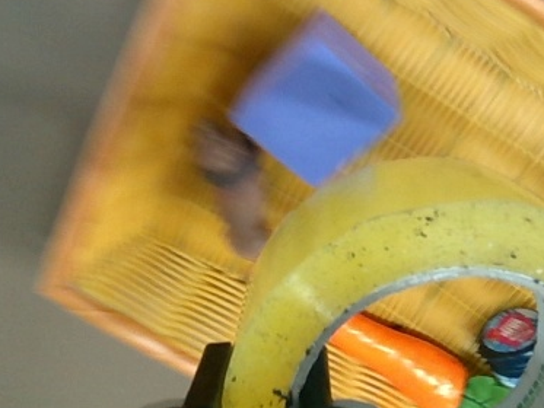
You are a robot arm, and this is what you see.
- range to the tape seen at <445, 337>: 395 mm
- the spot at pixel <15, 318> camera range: 441 mm
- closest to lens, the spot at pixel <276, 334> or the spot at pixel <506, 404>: the spot at pixel <276, 334>
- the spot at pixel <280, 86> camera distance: 277 mm
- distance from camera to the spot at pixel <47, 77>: 360 mm
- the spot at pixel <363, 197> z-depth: 138 mm
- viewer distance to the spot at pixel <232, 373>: 132 mm
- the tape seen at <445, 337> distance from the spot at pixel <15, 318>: 318 mm
